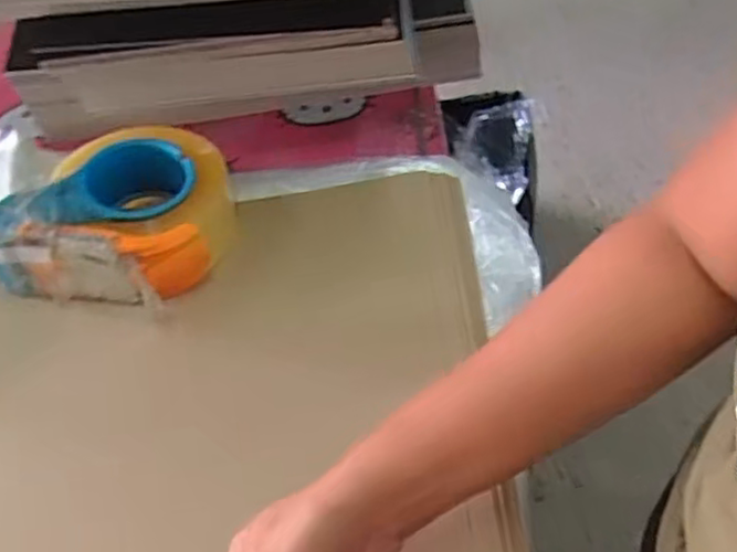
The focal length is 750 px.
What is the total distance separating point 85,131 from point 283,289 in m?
0.254

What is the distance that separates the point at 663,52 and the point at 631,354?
74.23 inches

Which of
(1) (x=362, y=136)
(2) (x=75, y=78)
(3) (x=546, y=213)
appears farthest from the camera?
(3) (x=546, y=213)

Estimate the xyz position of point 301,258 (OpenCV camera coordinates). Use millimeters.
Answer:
(-51, -13, 563)

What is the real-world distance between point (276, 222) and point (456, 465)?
10.54 inches

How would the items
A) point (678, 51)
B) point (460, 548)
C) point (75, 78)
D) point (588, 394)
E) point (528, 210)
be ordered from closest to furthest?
point (588, 394) → point (460, 548) → point (75, 78) → point (528, 210) → point (678, 51)

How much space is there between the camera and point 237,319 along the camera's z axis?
0.545 meters

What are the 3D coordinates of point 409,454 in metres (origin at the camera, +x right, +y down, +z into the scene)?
(0.020, 0.088, 0.366)

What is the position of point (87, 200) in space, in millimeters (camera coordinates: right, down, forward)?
(-194, -52, 520)

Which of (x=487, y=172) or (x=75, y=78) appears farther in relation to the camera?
(x=487, y=172)

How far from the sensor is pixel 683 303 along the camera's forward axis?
0.362 meters

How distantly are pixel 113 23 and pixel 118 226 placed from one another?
15.9 centimetres

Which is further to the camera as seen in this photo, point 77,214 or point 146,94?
point 146,94

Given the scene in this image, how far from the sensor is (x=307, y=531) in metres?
0.355

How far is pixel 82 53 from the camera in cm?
53.3

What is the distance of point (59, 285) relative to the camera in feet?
1.721

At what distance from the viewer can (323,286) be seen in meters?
0.560

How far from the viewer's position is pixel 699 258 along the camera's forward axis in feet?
1.160

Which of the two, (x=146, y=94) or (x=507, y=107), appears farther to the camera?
(x=507, y=107)

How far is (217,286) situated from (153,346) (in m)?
0.061

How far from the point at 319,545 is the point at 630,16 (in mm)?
2053

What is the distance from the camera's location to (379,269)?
22.26 inches

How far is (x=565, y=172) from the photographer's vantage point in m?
1.629
